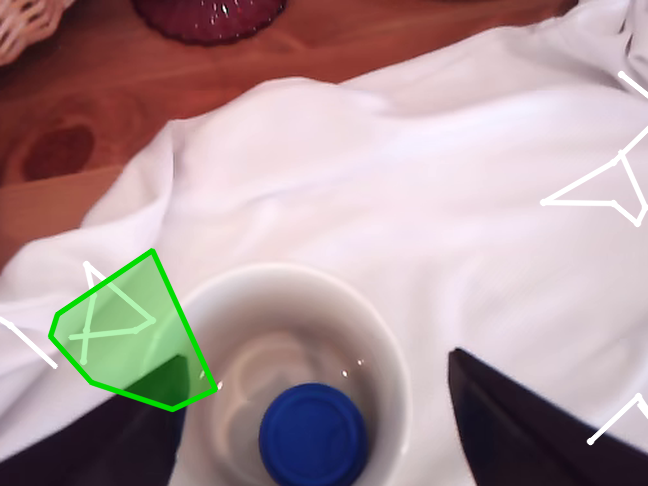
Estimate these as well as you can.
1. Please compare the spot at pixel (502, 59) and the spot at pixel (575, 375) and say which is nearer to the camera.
the spot at pixel (575, 375)
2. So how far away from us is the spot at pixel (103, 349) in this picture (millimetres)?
about 256 mm
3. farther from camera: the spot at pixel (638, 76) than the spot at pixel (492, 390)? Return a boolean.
true
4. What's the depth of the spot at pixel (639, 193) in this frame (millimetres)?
about 295 mm
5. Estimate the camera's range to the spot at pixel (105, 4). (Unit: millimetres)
about 336 mm
